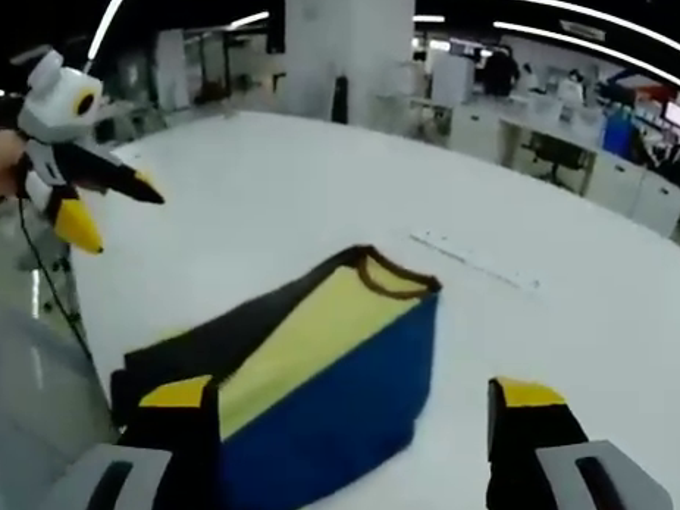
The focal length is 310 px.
Operator: Camera-to-white strip near (476, 259) range?
Robot: approx. 52.7 cm
Operator: Camera-to-spot at (166, 109) range?
Robot: approx. 490.5 cm
Operator: Camera-to-white pillar near (351, 18) range?
Robot: approx. 227.9 cm
Operator: Camera-to-spot at (436, 71) range?
Robot: approx. 211.2 cm
Operator: Camera-to-spot at (210, 199) range?
Robot: approx. 73.9 cm
